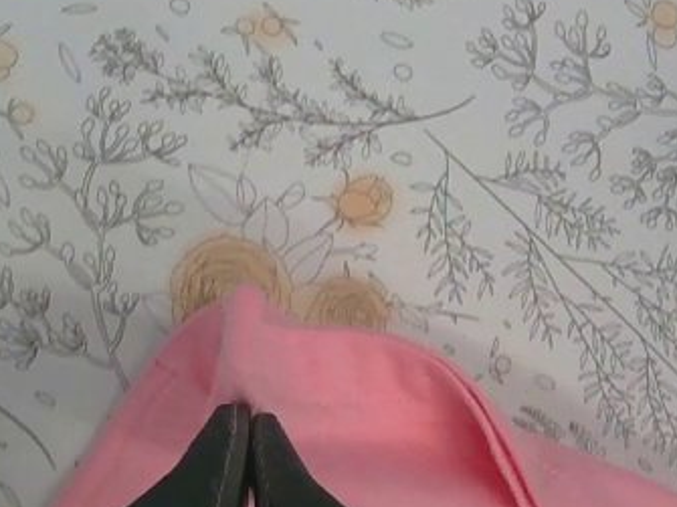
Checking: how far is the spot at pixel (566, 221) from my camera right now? 11.4 in
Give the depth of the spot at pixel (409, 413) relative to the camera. 9.5 in
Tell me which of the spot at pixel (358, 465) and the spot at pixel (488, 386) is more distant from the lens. The spot at pixel (488, 386)
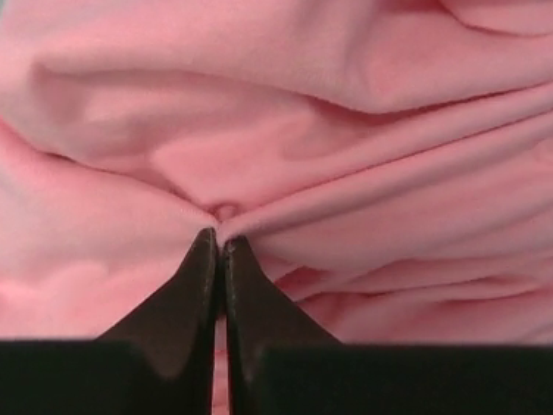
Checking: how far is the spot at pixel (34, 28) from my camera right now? 5.6 in
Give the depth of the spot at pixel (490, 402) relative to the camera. 1.3 in
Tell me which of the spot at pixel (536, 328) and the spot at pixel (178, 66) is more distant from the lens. The spot at pixel (536, 328)
